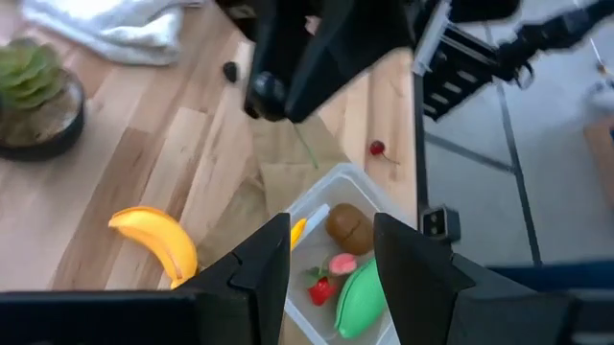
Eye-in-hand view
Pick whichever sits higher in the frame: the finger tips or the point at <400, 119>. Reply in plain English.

In the frame, the point at <400, 119> appears higher than the finger tips.

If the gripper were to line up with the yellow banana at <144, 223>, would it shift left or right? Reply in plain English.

For alignment with the yellow banana at <144, 223>, the direction of travel is left.

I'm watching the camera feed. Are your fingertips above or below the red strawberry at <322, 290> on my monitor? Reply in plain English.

In the image, the fingertips are above the red strawberry at <322, 290>.

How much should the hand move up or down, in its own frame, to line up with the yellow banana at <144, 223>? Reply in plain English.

In the end effector's frame, the vertical correction needed to align with the yellow banana at <144, 223> is 90 millimeters down.

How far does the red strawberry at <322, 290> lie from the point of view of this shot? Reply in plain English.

From where the picture was taken, the red strawberry at <322, 290> is about 335 millimeters away.

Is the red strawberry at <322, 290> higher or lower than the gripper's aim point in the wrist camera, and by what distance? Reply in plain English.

In the wrist view, the vertical jog that puts the tool tip in line with the red strawberry at <322, 290> is 176 millimeters down.

